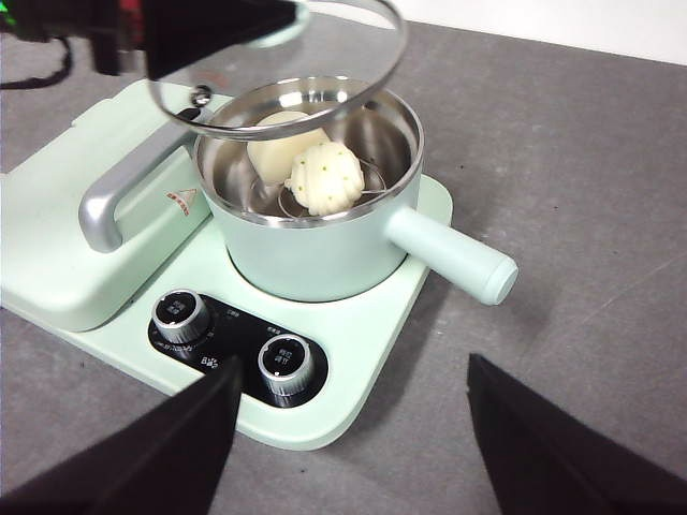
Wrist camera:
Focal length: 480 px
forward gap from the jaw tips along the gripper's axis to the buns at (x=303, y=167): 240mm.
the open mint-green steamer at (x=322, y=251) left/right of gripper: Left.
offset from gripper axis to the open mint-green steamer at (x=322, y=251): 19mm to the left, then 36mm down.
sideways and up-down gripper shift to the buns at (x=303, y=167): 35mm to the left, then 6mm up.
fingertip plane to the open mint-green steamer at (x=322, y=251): 182mm.
